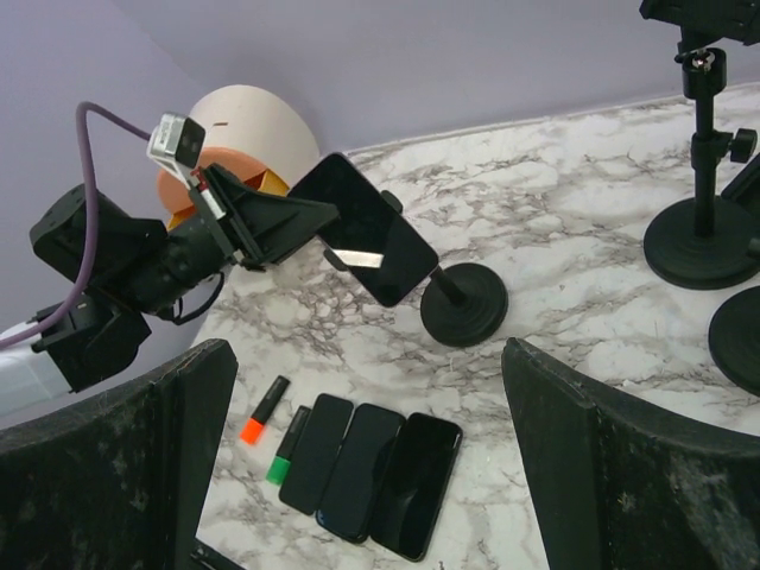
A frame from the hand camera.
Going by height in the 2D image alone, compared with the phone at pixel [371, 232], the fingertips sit lower.
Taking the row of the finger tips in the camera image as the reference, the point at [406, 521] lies below it.
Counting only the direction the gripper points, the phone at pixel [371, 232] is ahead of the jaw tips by 0.24 meters.
